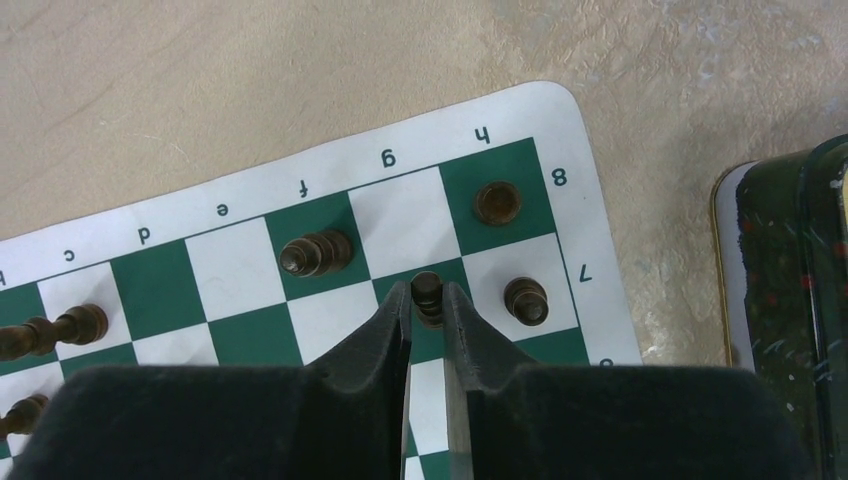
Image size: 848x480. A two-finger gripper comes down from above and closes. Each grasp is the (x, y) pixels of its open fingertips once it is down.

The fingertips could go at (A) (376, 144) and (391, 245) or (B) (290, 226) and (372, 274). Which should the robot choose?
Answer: B

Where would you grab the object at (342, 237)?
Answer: [[324, 202], [339, 301]]

